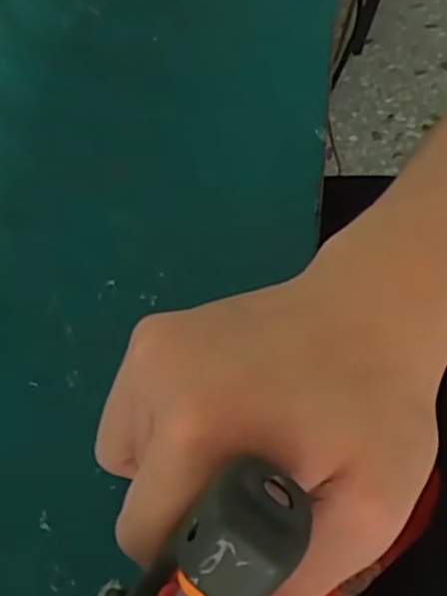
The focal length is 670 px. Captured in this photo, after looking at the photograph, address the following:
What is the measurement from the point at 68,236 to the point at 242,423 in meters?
0.163

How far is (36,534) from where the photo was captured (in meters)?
0.242

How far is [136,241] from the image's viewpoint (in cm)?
29.8

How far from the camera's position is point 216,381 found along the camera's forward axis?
174 millimetres

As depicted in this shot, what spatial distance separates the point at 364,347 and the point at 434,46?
4.321 ft

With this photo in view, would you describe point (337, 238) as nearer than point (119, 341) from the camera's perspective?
Yes

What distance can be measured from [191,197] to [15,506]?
0.488 feet

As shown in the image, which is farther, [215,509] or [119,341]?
[119,341]

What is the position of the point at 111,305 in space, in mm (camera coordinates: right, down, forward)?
(-47, 3, 282)

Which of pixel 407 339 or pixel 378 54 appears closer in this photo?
pixel 407 339

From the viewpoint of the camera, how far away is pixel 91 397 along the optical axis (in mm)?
264

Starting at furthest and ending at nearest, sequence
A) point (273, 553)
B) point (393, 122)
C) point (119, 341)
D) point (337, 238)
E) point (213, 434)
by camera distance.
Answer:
point (393, 122) → point (119, 341) → point (337, 238) → point (213, 434) → point (273, 553)

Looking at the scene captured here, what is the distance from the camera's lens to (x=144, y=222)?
303 mm

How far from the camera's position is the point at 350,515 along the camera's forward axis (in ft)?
0.563

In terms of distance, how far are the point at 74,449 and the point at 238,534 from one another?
5.23 inches

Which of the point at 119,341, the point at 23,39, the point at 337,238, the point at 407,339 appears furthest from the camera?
the point at 23,39

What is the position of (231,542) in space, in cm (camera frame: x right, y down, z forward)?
(0.2, 4.8, 13.5)

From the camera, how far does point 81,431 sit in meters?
0.258

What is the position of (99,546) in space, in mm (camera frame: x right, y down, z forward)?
(-43, 87, 240)

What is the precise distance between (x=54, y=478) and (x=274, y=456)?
114mm

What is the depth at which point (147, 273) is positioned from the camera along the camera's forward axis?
287mm

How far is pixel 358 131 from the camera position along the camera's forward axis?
1.261m

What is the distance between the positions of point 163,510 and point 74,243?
0.509 feet
